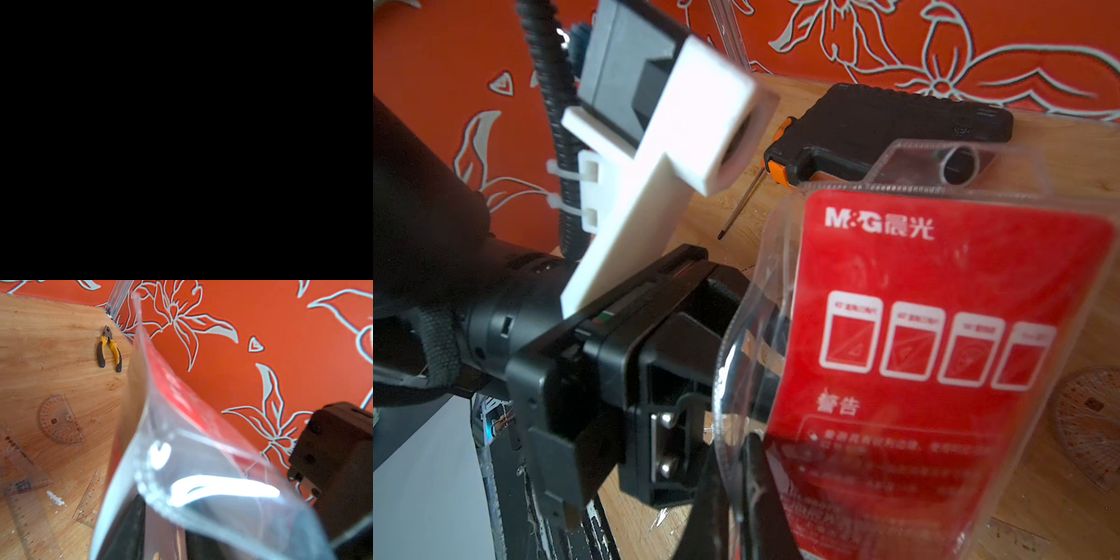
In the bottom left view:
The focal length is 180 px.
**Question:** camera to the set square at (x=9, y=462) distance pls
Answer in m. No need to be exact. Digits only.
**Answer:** 0.24

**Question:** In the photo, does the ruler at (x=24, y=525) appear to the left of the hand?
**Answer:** Yes

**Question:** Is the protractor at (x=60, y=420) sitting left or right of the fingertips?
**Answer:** left

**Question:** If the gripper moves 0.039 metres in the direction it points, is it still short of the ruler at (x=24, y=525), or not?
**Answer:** Yes

